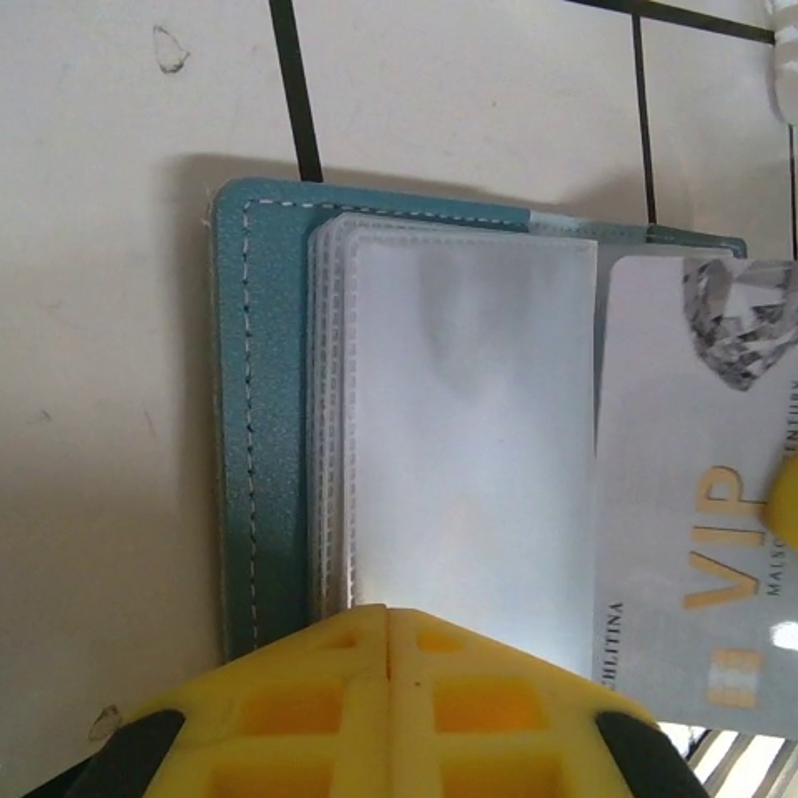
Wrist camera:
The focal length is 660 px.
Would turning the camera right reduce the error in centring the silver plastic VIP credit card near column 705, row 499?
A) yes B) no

A

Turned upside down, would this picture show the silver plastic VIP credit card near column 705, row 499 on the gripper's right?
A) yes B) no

B

